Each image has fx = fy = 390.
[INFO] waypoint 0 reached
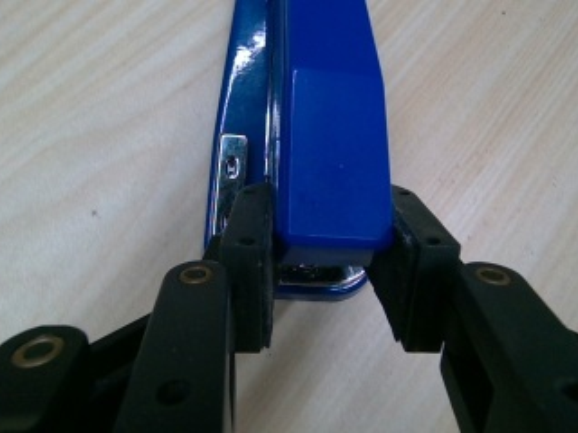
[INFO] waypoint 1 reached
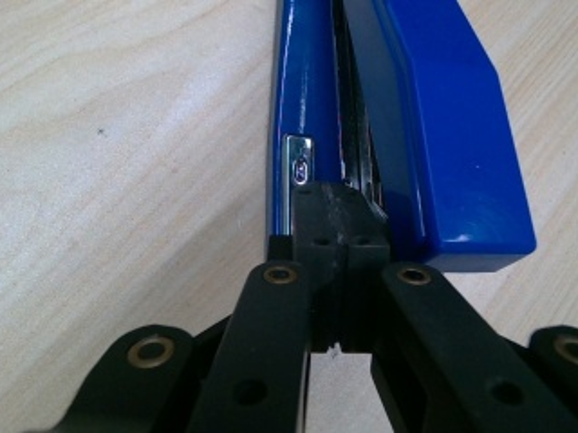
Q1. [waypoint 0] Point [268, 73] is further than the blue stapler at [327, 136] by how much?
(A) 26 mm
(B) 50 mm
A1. B

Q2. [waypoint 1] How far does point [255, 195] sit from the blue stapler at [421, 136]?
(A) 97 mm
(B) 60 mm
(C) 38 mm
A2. B

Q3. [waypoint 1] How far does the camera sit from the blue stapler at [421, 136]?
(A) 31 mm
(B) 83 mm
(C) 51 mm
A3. B

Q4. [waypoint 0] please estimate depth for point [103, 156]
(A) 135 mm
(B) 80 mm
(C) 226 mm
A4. A

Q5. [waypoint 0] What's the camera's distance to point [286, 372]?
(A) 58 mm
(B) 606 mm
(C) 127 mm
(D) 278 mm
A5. C

